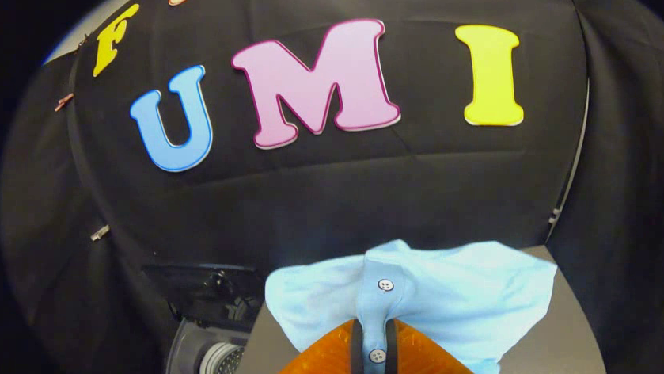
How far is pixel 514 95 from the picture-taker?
471mm

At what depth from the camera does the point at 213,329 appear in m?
0.522

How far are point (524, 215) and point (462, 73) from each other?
0.507m

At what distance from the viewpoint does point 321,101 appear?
1.853 ft

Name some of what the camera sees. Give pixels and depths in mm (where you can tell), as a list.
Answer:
- light blue shirt [449, 293]
- grey table [560, 372]: 92 mm
- small washing machine [208, 364]: 492 mm
- black cloth wall [639, 238]

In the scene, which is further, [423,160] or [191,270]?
[423,160]

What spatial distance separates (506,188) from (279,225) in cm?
64.8

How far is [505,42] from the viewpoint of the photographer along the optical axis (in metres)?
0.410

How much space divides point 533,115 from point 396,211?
471mm

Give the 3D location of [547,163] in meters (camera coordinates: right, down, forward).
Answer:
(0.578, -0.097, 0.531)

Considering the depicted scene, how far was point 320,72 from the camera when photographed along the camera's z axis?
533 mm

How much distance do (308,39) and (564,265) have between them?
3.547ft

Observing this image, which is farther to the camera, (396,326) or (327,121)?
(327,121)

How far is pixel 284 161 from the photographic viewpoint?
0.641 metres

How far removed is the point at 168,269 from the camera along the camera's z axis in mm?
444

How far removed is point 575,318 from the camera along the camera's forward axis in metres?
0.134

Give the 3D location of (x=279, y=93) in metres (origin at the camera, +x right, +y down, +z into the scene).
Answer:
(-0.129, -0.252, 0.567)

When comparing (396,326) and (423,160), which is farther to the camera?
(423,160)
